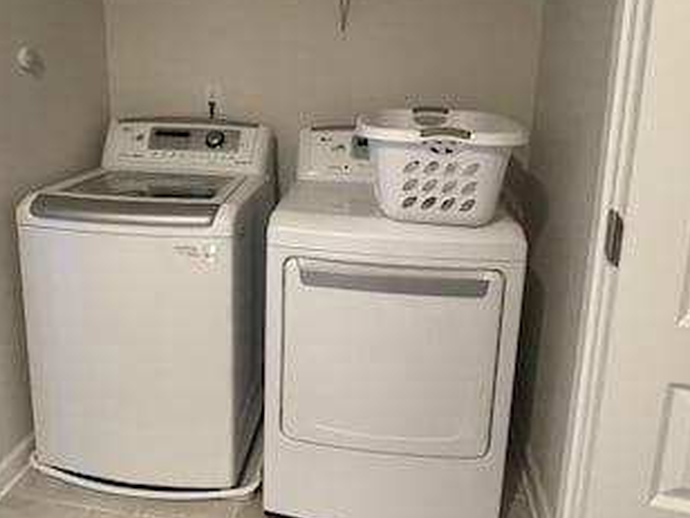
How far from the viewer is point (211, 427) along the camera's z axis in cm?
178

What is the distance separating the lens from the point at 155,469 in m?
1.84

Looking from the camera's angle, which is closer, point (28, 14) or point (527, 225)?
point (28, 14)

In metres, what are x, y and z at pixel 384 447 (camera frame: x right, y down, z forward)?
(0.09, 0.49, 1.66)

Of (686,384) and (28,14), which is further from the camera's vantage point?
(28,14)

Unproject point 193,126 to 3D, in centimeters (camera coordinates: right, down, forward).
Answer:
(-54, -47, 195)

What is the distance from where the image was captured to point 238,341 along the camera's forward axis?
1727 mm

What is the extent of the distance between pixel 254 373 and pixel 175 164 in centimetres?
76

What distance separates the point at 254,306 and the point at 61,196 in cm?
68

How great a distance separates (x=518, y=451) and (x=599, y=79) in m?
1.34

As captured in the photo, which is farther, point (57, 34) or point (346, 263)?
point (57, 34)

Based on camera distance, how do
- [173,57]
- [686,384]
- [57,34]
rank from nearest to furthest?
[686,384] < [57,34] < [173,57]

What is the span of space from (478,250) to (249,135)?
3.03ft

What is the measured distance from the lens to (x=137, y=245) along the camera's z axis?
60.9 inches

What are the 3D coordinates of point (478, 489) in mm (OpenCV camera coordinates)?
(347, 601, 1715)

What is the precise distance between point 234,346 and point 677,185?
117 cm

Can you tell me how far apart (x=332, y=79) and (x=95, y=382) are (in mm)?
1291

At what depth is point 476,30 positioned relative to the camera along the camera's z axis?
197 cm

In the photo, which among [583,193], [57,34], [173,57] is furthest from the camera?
[173,57]

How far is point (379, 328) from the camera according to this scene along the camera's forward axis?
5.01ft

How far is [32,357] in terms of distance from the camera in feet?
5.75

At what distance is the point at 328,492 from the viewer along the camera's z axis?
5.72 ft

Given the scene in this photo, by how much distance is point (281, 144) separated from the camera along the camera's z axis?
2.17m
